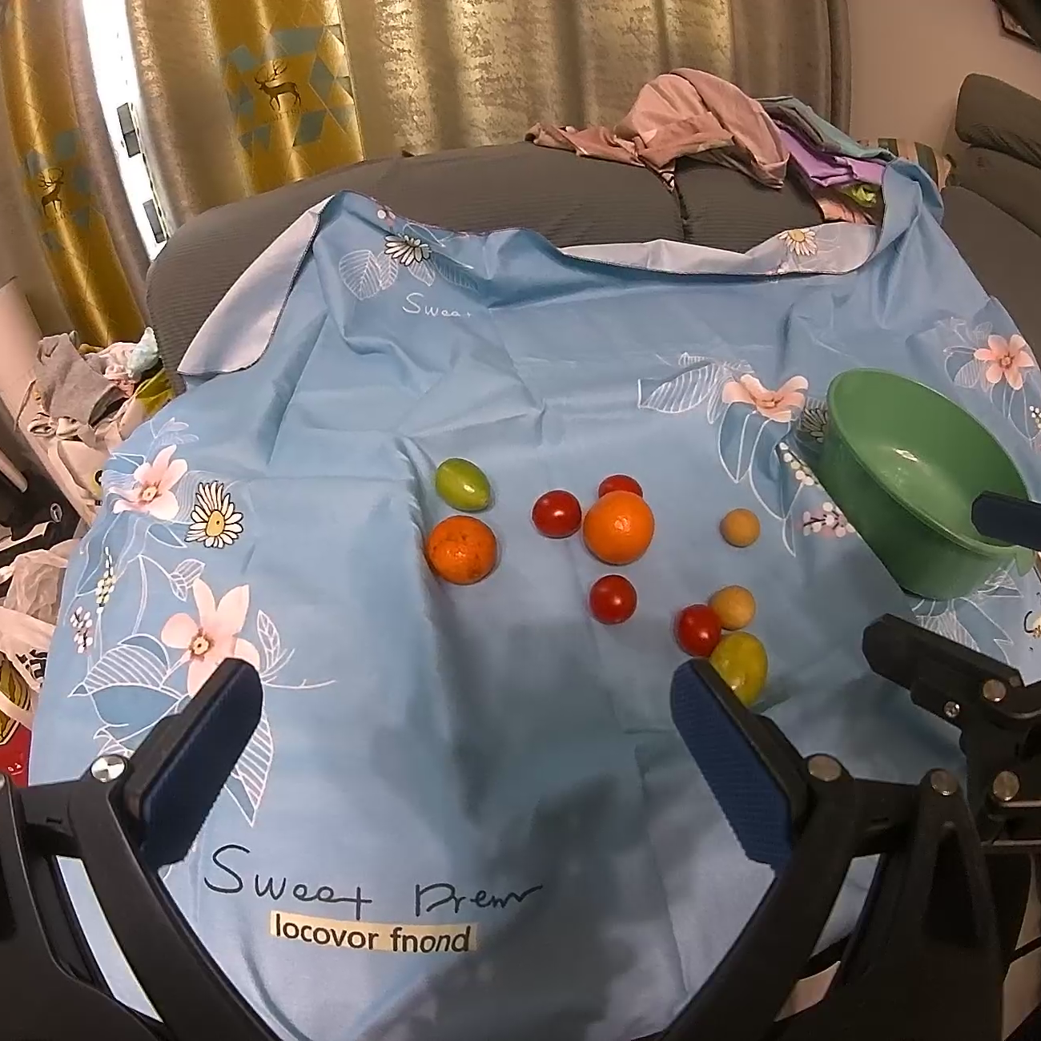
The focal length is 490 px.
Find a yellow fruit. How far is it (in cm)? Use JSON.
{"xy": [735, 605], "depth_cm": 25.0}
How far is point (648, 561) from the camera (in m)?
0.303
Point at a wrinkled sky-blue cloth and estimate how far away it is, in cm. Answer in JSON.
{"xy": [464, 761], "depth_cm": 20.6}
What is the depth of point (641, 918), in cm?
15.4
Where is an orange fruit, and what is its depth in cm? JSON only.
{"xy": [620, 522], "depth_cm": 28.3}
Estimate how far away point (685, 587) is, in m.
0.285
